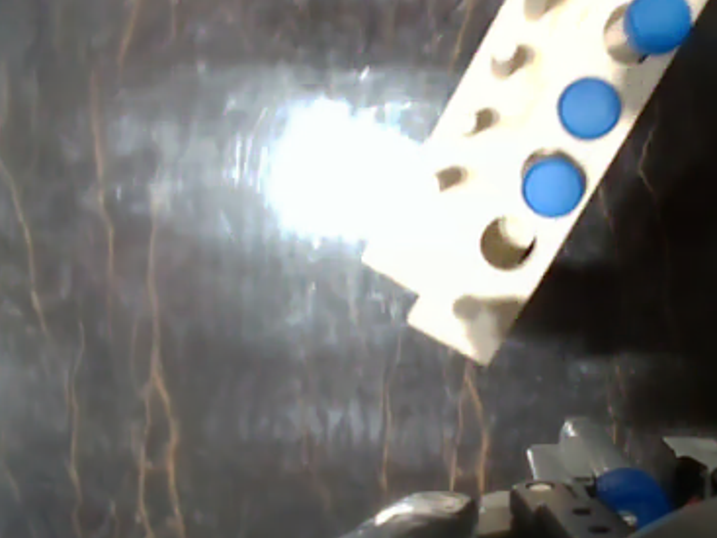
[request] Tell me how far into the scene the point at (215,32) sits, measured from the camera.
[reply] 40.5 centimetres
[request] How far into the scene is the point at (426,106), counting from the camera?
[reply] 39.8 centimetres
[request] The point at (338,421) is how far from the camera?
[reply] 42.3 centimetres
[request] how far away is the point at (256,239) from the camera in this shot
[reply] 41.6 centimetres
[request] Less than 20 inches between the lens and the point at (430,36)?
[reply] Yes
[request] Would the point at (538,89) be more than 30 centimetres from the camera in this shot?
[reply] Yes
